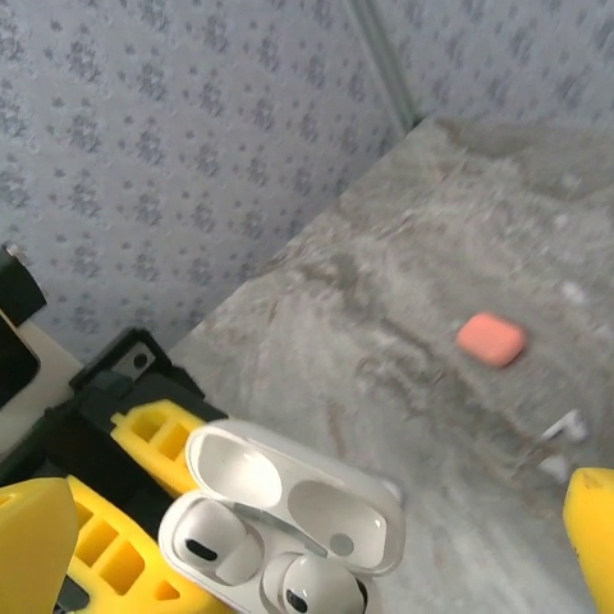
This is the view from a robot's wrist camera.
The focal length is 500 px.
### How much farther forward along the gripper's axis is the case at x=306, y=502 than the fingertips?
approximately 1.9 centimeters

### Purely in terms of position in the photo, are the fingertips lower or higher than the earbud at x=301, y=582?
higher

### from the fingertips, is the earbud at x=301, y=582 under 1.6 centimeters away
no

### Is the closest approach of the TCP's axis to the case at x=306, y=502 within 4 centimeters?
yes

